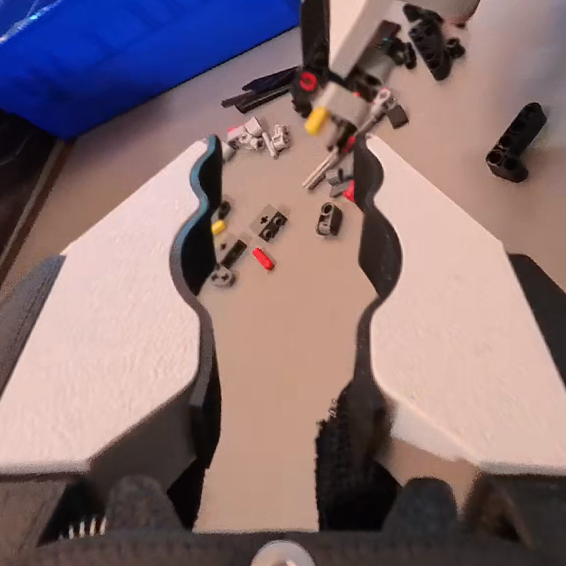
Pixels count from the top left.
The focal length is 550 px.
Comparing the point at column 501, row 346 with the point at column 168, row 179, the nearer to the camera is the point at column 501, row 346.
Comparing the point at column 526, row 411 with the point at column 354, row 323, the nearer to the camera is the point at column 526, row 411.
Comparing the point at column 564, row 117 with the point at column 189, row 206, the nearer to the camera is the point at column 189, row 206.
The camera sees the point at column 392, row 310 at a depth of 8.4 cm.
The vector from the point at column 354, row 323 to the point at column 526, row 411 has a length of 15.5 cm.
